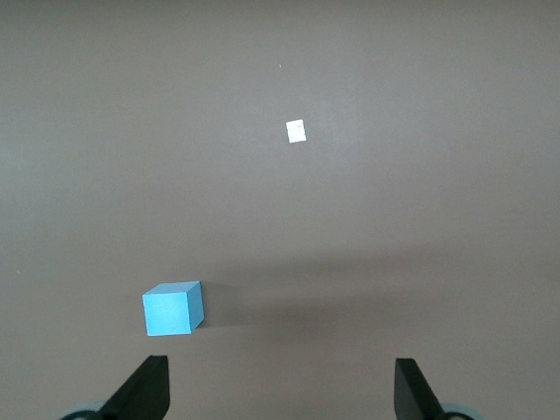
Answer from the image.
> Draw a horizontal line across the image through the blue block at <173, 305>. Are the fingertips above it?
no
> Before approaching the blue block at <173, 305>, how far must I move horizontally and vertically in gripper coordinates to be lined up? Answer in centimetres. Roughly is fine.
left: 17cm / down: 8cm
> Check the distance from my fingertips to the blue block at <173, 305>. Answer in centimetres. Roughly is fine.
40cm
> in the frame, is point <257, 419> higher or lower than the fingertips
lower
